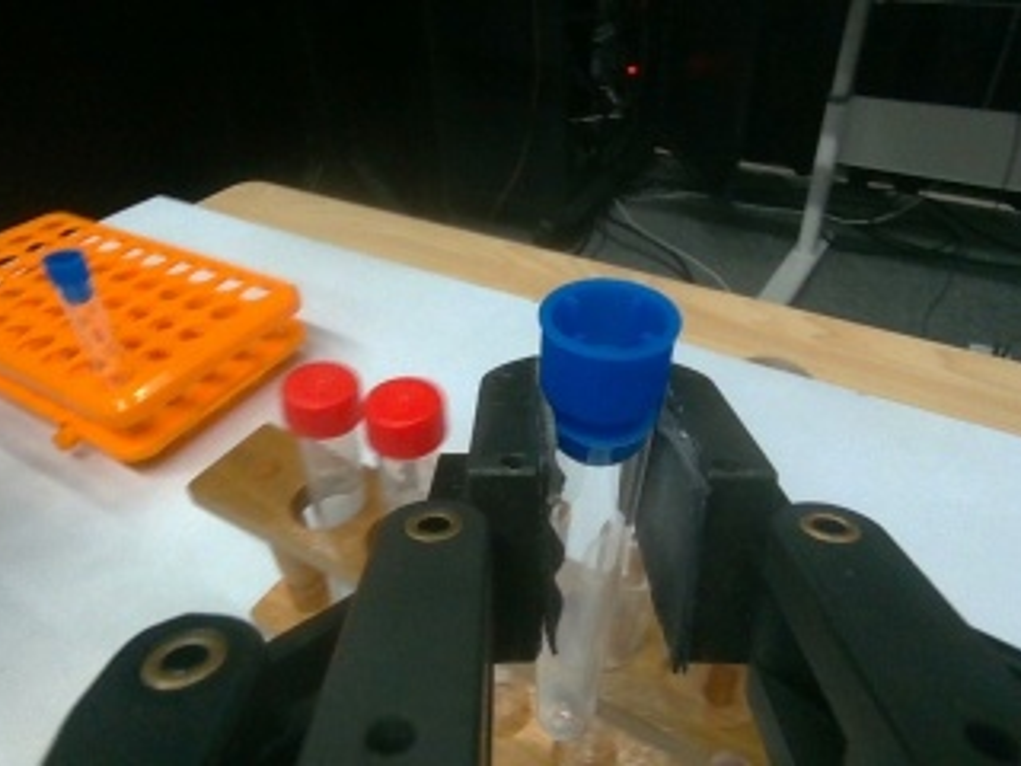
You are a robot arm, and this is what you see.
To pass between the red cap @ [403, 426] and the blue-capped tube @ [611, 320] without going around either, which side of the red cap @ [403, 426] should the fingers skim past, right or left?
right
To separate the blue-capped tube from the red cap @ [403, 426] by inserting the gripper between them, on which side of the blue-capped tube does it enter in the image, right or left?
left
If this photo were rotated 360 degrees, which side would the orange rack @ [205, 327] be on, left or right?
left
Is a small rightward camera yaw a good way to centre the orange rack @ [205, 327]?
no
